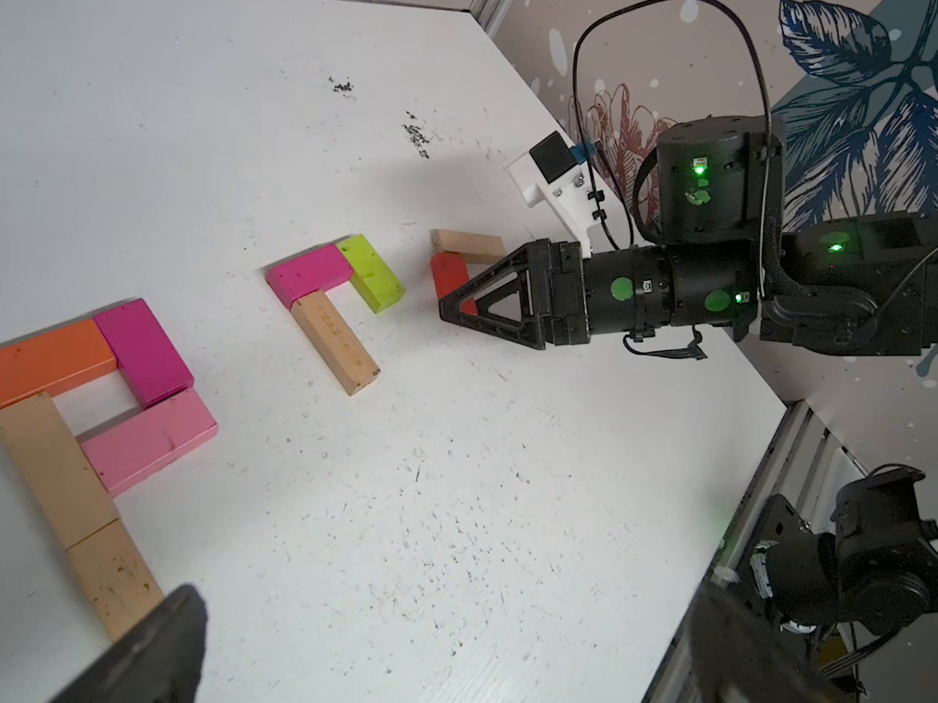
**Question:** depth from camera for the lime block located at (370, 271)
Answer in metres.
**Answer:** 0.400 m

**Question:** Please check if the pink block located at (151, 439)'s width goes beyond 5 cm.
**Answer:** no

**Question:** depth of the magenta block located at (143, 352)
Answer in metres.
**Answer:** 0.288 m

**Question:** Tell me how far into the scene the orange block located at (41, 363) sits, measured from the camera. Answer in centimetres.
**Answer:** 26.1 cm

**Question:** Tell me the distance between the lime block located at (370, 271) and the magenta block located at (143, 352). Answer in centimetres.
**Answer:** 17.1 cm

